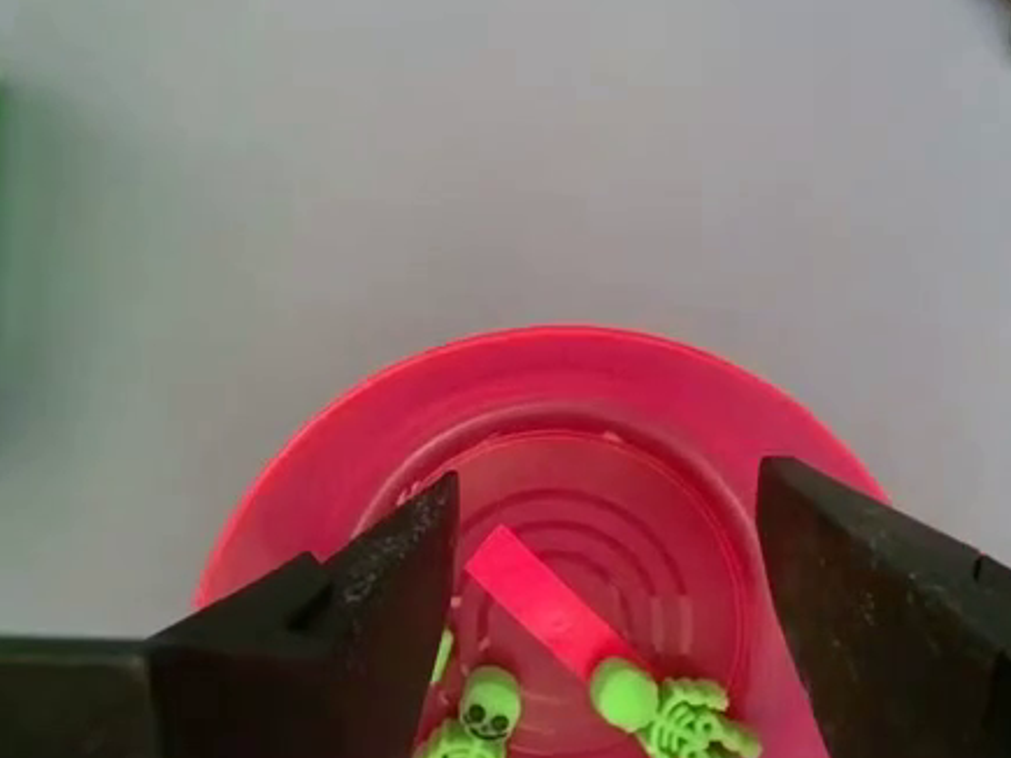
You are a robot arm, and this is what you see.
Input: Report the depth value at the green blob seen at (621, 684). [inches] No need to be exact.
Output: The green blob seen at (621, 684) lies at roughly 6 inches from the camera.
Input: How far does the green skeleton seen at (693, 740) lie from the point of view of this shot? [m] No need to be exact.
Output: The green skeleton seen at (693, 740) appears at a camera distance of 0.14 meters.
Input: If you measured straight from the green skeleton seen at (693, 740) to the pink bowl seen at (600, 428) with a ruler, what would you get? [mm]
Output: The pink bowl seen at (600, 428) lies at a distance from the green skeleton seen at (693, 740) of about 62 millimeters.
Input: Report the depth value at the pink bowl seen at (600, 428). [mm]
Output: The depth of the pink bowl seen at (600, 428) is 154 millimeters.
